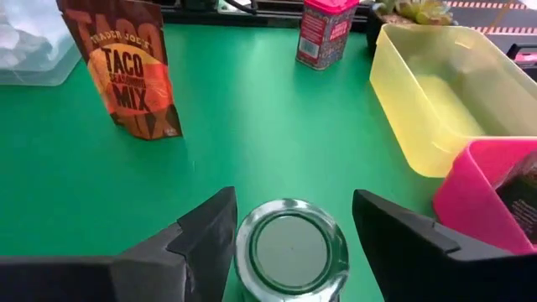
Q: how far sideways is the orange-brown packet from the tool tip
A: That's 12.7cm left.
Q: How do I reposition the tool tip sideways and up or down so it's aimed at the pink box at column 471, row 209?
A: Roughly 13.7cm right and 5.4cm down.
Q: how far is the yellow tray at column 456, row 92 away from the gripper tips
A: Something like 35.2cm.
Q: How far into the scene is the orange-brown packet, counting from the camera?
A: Maybe 19.9cm.
Q: Should the hand be moved left or right to match up with the red-capped spice box at column 329, row 13?
A: Right, that's it.
